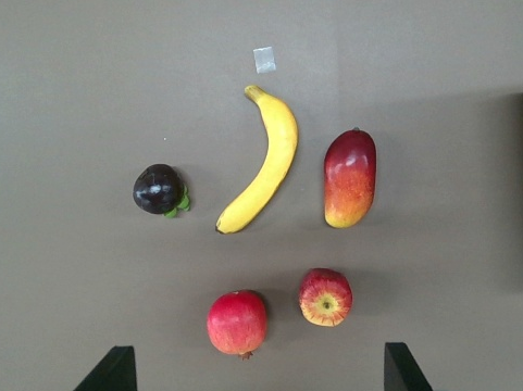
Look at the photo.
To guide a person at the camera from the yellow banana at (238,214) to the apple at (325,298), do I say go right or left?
Right.
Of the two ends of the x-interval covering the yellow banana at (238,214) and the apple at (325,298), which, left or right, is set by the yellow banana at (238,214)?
Left.
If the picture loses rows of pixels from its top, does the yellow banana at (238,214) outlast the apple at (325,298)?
No.
